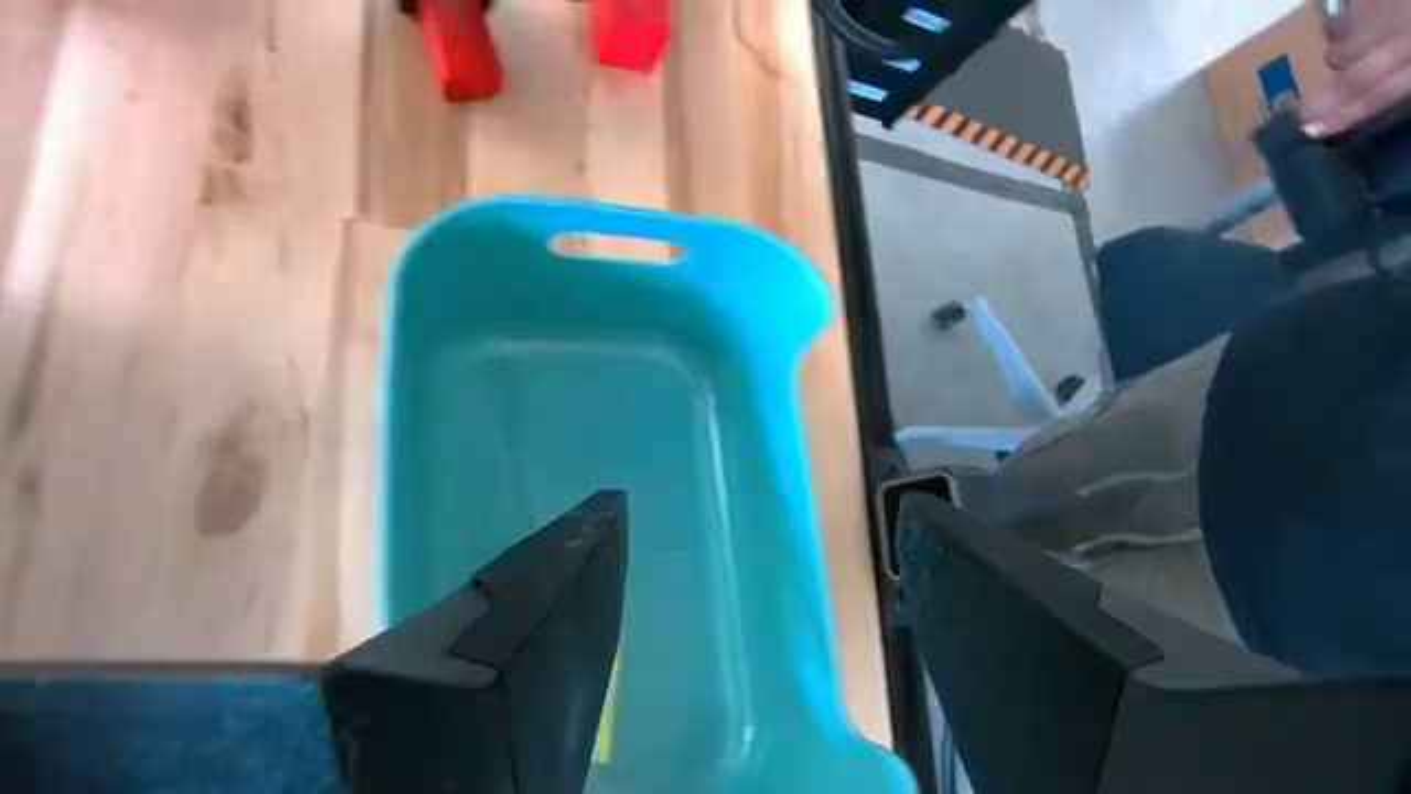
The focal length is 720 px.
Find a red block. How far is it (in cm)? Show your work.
Pixel: (633, 51)
Endpoints: (591, 36), (669, 36)
Span in pixels = 669 - 591 = 78 px
Real span ≈ 3.6 cm
Depth = focal length * real span / span in pixels = 720 * 3.6 / 78 = 33.2 cm
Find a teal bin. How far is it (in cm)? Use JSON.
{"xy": [589, 373], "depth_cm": 28.5}
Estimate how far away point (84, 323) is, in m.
0.218
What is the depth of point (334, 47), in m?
0.277
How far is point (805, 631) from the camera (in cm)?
25.6
